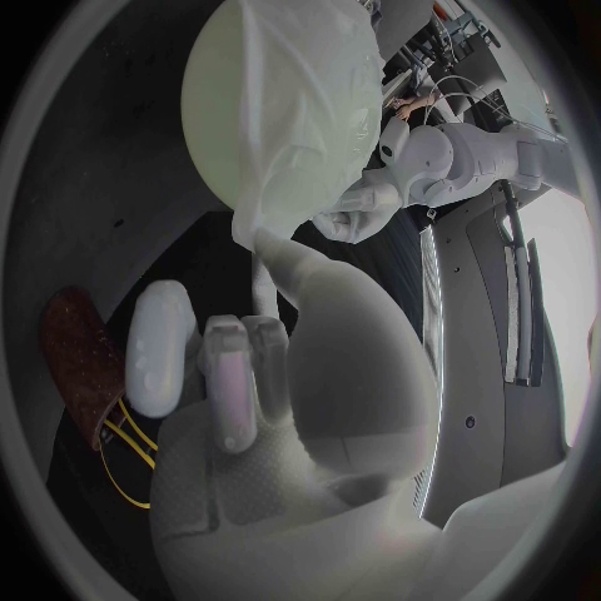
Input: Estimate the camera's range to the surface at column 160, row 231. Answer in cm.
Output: 18.8 cm
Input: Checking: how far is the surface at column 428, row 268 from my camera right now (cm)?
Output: 180.8 cm
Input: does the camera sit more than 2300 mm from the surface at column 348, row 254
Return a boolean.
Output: False
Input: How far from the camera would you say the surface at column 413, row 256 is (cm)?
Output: 177.8 cm
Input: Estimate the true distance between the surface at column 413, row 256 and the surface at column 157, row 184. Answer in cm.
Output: 233.2 cm
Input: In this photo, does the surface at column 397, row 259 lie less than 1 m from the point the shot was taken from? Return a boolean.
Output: False
